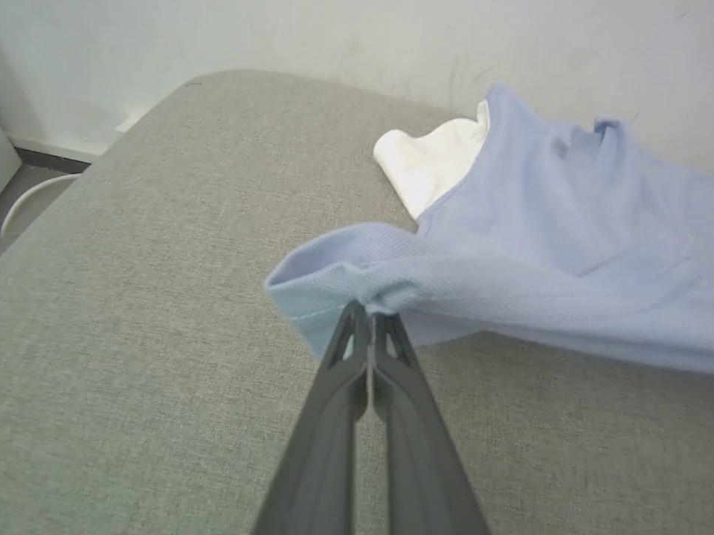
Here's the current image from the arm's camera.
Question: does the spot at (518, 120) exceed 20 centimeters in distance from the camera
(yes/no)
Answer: Yes.

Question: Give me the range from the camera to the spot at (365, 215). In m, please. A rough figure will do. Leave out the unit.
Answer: 0.25

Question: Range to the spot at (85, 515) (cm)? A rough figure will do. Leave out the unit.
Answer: 15

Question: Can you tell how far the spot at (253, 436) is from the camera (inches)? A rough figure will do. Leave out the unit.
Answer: 7

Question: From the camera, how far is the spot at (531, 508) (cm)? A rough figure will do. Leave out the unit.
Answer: 16

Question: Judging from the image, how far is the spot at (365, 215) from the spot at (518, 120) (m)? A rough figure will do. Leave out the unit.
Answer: 0.19

